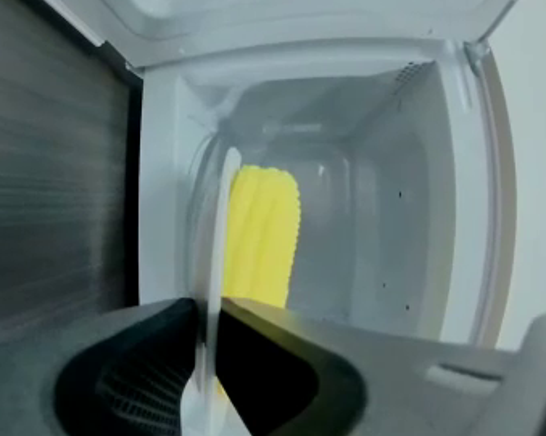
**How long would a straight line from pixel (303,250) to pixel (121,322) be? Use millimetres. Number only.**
362

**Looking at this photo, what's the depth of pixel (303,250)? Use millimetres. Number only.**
417

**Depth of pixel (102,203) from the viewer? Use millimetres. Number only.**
124

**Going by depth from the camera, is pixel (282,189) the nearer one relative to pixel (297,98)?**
yes

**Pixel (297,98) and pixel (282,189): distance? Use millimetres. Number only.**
172

